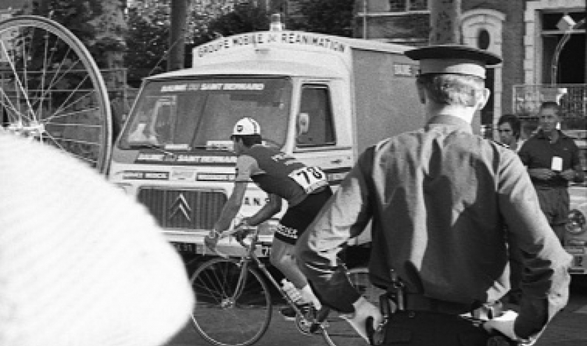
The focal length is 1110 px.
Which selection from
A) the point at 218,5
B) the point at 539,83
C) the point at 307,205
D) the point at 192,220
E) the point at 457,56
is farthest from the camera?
the point at 218,5

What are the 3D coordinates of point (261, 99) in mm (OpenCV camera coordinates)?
(-309, -697, 10586)

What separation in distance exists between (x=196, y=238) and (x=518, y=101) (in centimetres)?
1720

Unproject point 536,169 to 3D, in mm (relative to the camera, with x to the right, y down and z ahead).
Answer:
(2235, -32, 10250)

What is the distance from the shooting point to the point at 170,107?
1099 centimetres

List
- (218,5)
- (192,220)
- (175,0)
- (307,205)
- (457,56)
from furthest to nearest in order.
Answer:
(218,5) → (175,0) → (192,220) → (307,205) → (457,56)

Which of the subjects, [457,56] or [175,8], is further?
[175,8]

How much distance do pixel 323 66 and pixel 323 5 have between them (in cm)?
2263

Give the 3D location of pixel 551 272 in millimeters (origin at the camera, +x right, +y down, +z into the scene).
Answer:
(798, 307, 3441)

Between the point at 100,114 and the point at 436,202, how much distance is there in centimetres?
617

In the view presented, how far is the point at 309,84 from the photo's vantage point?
10742 mm

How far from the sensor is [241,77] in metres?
10.7

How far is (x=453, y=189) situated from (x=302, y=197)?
449cm

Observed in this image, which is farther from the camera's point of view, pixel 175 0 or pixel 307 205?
pixel 175 0

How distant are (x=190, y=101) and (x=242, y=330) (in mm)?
2955

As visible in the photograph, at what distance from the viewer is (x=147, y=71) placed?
3002 centimetres

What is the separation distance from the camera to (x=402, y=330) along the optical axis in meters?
3.65

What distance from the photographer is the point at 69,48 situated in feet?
33.5

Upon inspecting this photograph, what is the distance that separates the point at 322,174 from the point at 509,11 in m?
22.3

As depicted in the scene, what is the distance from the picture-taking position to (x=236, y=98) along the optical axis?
35.0 ft

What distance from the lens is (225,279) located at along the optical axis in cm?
874

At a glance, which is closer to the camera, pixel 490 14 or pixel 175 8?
pixel 175 8

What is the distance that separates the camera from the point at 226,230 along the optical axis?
27.5 ft
